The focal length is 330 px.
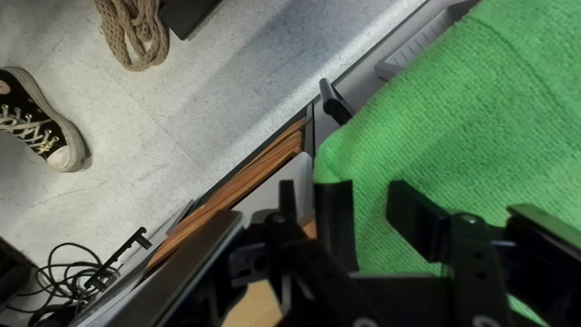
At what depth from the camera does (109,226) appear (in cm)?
85.3

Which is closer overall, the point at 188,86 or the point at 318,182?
the point at 318,182

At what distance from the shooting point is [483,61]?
13.7 cm

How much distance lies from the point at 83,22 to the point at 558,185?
0.826 metres

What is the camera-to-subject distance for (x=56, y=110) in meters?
0.757

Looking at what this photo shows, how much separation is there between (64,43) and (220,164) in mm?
412

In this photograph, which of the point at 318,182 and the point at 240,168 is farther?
the point at 240,168

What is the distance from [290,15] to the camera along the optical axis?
64.9cm

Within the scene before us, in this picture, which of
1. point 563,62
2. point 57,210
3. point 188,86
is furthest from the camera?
point 57,210

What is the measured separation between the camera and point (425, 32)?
351mm

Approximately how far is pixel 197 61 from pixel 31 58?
1.209ft

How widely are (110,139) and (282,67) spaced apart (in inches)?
17.06

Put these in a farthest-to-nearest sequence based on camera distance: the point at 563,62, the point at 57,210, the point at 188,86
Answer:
the point at 57,210, the point at 188,86, the point at 563,62

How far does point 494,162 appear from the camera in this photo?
14.6 centimetres

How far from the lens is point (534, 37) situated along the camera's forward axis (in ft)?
0.430

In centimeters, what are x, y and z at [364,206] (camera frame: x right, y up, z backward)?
(3.5, -2.0, -15.9)

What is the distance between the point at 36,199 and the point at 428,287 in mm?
1016

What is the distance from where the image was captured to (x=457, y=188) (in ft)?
0.496

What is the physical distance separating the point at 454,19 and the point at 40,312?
4.017 feet

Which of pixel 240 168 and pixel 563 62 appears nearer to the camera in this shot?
pixel 563 62

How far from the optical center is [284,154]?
1.401ft

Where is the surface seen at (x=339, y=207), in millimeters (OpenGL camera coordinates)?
(22, -19, -151)

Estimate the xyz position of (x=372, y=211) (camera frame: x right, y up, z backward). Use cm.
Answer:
(3.9, -2.3, -15.9)
